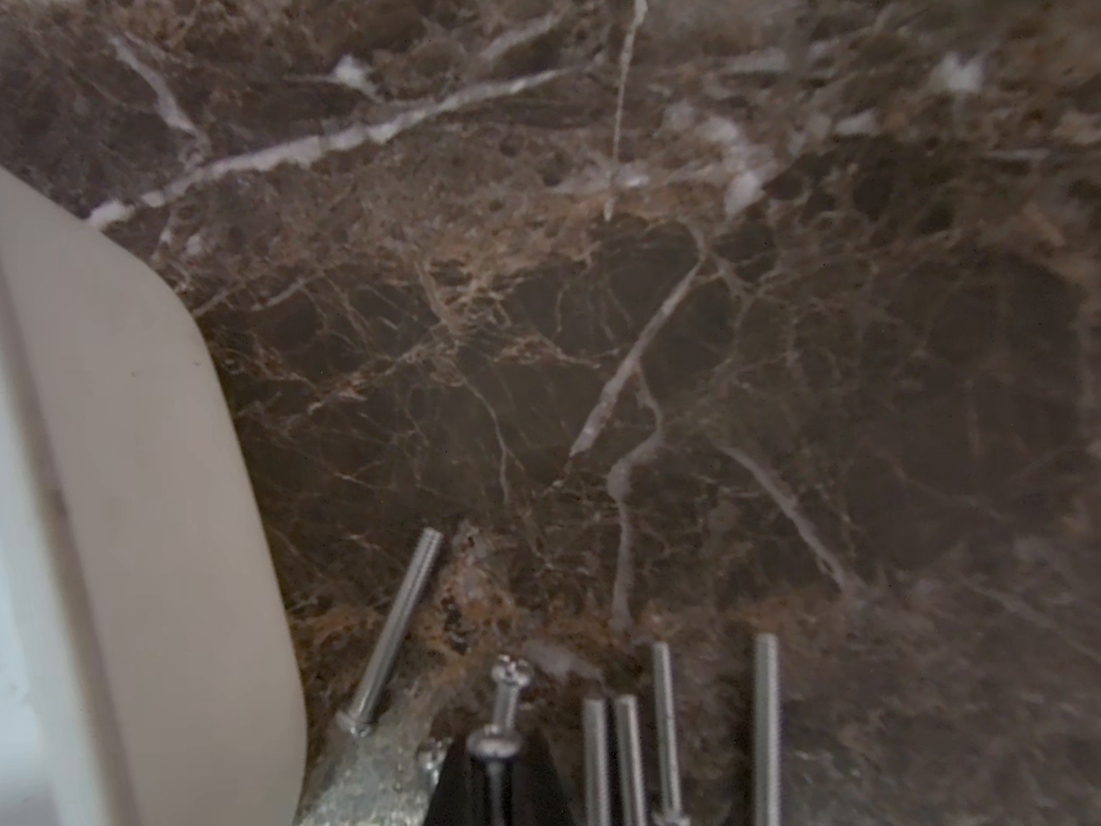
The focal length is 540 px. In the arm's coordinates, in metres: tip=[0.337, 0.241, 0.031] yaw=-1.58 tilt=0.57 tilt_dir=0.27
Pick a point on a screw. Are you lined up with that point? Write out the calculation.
Screw: at (670, 816)
Spot straight below the gripper: (490, 774)
Gap right in the picture ≈ 0.033 m
Gap up in the picture ≈ -0.012 m
Picture right, in the arm's axes = (cos(yaw), sin(yaw)) = (cos(-1.58), sin(-1.58)) = (-0.009, -1.000)
Picture up, in the arm's axes = (-sin(yaw), cos(yaw)) = (1.000, -0.009)
Move = gap right × picture right + gap up × picture up = 0.033 × (-0.009, -1.000) + (-0.012) × (1.000, -0.009) = (-0.012, -0.033) m
New position = tip + move = (0.337, 0.241) + (-0.012, -0.033) = (0.325, 0.208) m
Distance to move = √((-0.012)² + (-0.033)²) = 0.035 m
Lined up (within 0.02 m)? 0.035 ≥ 0.02, so no
